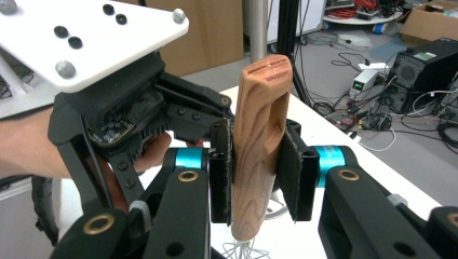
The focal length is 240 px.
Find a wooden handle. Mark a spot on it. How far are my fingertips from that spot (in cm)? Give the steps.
Where the fingertips would meet: pixel (247, 142), depth ≈ 11.2 cm
Wooden handle: pixel (266, 79), depth ≈ 7.3 cm
Forward = object depth − fingertip depth = 7.3 − 11.2 = -3.9 cm
Right of the fingertips ≈ 0.3 cm
Down from the fingertips ≈ -2.2 cm
Distance = √(forward² + right² + down²) = √((-3.9)² + 0.3² + (-2.2)²) = 4.5 cm
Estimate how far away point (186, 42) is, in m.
1.907
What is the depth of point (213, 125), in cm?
9.8
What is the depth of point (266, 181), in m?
0.096
